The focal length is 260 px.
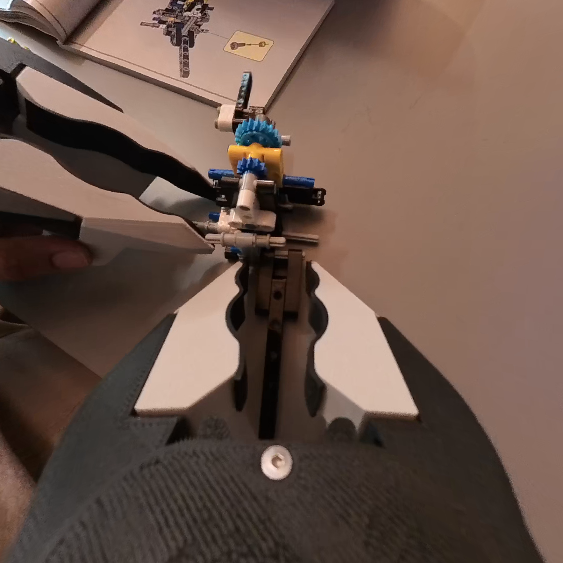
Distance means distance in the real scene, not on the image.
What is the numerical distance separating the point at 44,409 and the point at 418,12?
379 millimetres

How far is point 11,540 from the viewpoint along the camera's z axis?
0.402 feet

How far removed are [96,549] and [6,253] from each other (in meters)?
0.139

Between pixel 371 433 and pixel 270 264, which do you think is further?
pixel 270 264

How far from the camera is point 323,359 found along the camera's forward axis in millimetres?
76

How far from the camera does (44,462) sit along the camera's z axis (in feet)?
0.461

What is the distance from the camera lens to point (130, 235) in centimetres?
11.7

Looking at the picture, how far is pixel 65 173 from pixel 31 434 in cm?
15.0

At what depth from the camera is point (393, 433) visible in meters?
0.058

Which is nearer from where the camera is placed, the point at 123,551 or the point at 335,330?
the point at 123,551

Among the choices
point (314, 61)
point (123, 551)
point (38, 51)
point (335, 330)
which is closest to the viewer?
point (123, 551)

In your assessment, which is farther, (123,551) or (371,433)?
(371,433)

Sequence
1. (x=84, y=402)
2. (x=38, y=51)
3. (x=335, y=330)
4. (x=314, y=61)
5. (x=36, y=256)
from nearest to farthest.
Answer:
(x=84, y=402) → (x=335, y=330) → (x=36, y=256) → (x=314, y=61) → (x=38, y=51)

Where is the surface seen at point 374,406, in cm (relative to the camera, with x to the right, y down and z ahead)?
(2.3, 3.1, 6.4)

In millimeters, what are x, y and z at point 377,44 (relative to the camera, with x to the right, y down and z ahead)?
(72, -179, 198)

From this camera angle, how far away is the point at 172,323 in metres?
0.088

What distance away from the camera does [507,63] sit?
0.606ft

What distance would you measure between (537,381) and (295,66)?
25.6 cm

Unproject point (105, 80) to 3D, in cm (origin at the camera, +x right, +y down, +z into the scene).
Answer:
(-14.3, -16.3, 20.9)

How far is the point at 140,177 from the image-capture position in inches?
6.08

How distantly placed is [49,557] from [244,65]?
262 mm

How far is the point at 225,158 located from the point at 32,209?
0.120m

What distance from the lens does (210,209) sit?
0.172 meters
